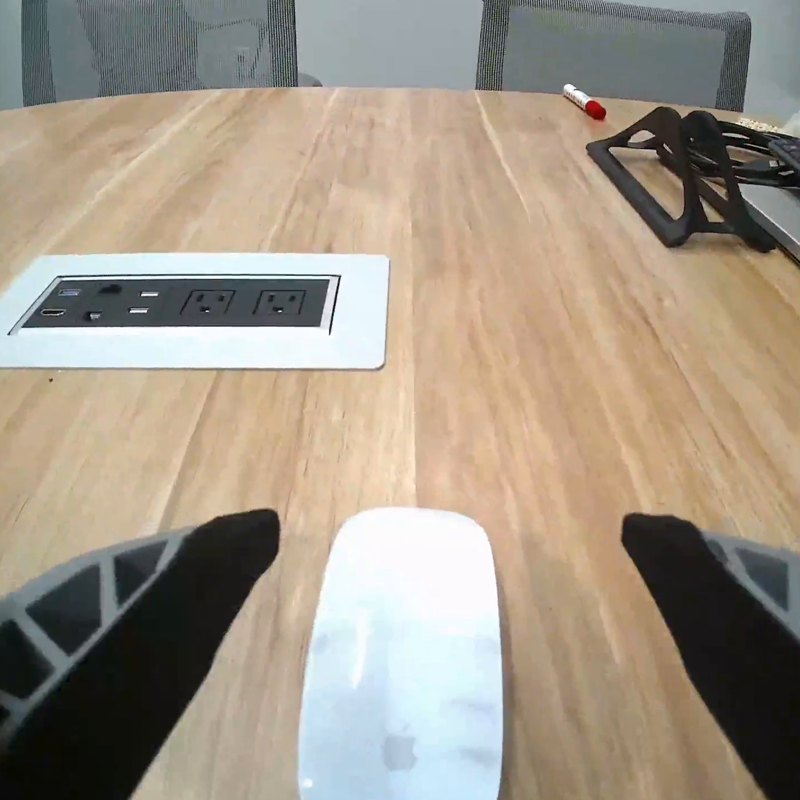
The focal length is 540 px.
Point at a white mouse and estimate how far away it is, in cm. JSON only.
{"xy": [406, 684], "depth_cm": 14.9}
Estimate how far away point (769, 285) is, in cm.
37.5
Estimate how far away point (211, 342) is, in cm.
28.9
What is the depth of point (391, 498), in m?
0.220
